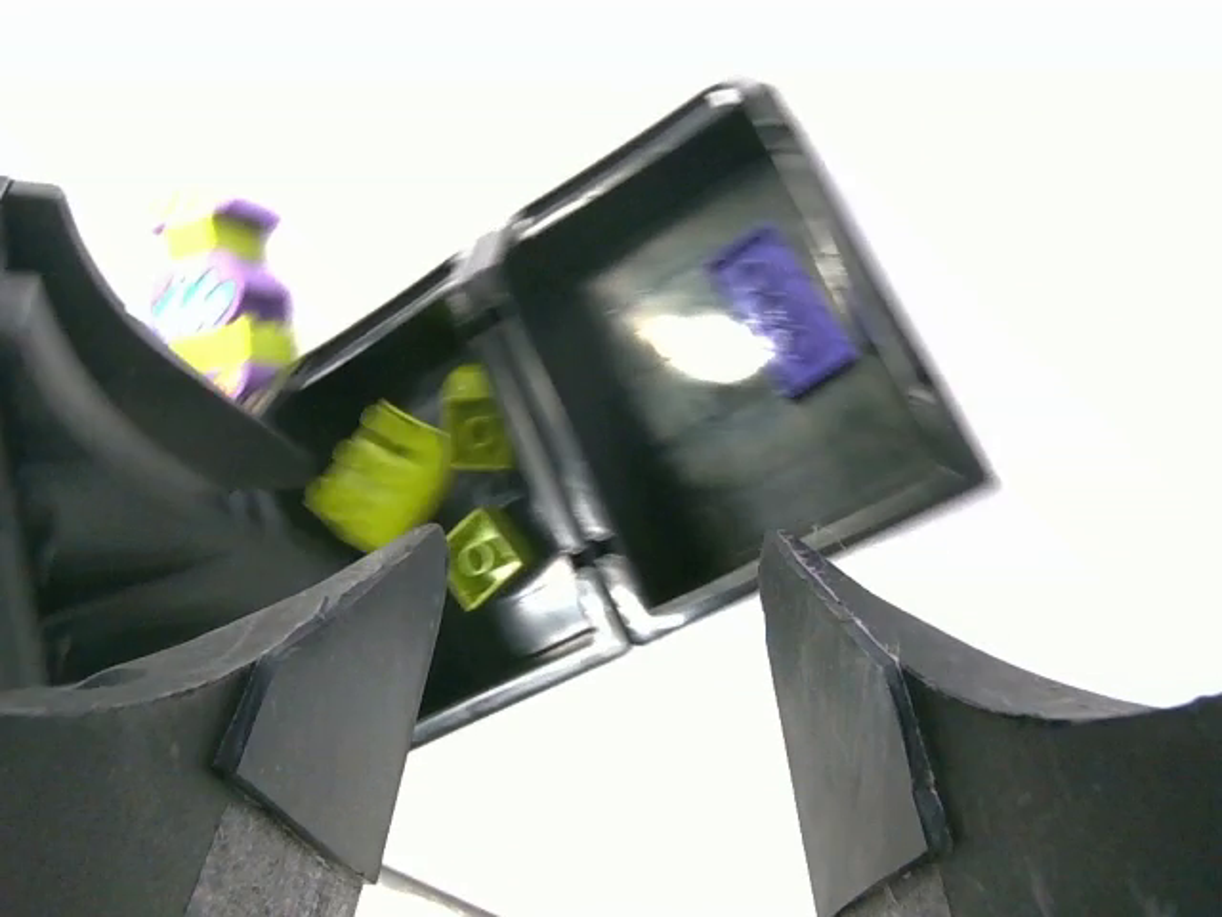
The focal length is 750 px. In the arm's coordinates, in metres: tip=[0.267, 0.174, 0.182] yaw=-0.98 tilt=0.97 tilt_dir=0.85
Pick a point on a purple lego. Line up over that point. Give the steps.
Purple lego: pixel (757, 272)
Spot straight below the gripper: (758, 517)
Offset right in the image: about 0.003 m
Offset up in the image: about 0.098 m
Image right, in the arm's axes = (cos(yaw), sin(yaw)) = (cos(-0.98), sin(-0.98)) = (0.557, -0.830)
Image up, in the arm's axes = (-sin(yaw), cos(yaw)) = (0.830, 0.557)
Move = offset right * image right + offset up * image up = 0.003 * (0.557, -0.830) + 0.098 * (0.830, 0.557) = (0.083, 0.052) m
Goal = tip + move = (0.267, 0.174) + (0.083, 0.052) = (0.350, 0.226) m
Distance to move = sqrt(0.083^2 + 0.052^2) = 0.098 m
Lined up before the move (within 0.02 m)? 0.098 >= 0.02, so no
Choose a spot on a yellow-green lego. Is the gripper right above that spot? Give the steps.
Yellow-green lego: pixel (472, 421)
Spot straight below the gripper: (758, 517)
Offset right in the image: about -0.114 m
Offset up in the image: about 0.040 m
Image right, in the arm's axes = (cos(yaw), sin(yaw)) = (cos(-0.98), sin(-0.98)) = (0.557, -0.830)
Image up, in the arm's axes = (-sin(yaw), cos(yaw)) = (0.830, 0.557)
Move = offset right * image right + offset up * image up = -0.114 * (0.557, -0.830) + 0.040 * (0.830, 0.557) = (-0.030, 0.117) m
Goal = tip + move = (0.267, 0.174) + (-0.030, 0.117) = (0.237, 0.291) m
Distance to move = sqrt((-0.030)^2 + 0.117^2) = 0.121 m
Lined up (within 0.02 m)? 0.121 >= 0.02, so no
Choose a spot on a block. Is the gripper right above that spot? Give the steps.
Block: pixel (384, 482)
Spot straight below the gripper: (758, 517)
Offset right in the image: about -0.127 m
Offset up in the image: about 0.014 m
Image right, in the arm's axes = (cos(yaw), sin(yaw)) = (cos(-0.98), sin(-0.98)) = (0.557, -0.830)
Image up, in the arm's axes = (-sin(yaw), cos(yaw)) = (0.830, 0.557)
Move = offset right * image right + offset up * image up = -0.127 * (0.557, -0.830) + 0.014 * (0.830, 0.557) = (-0.059, 0.113) m
Goal = tip + move = (0.267, 0.174) + (-0.059, 0.113) = (0.208, 0.287) m
Distance to move = sqrt((-0.059)^2 + 0.113^2) = 0.127 m
Lined up (within 0.02 m)? 0.127 >= 0.02, so no
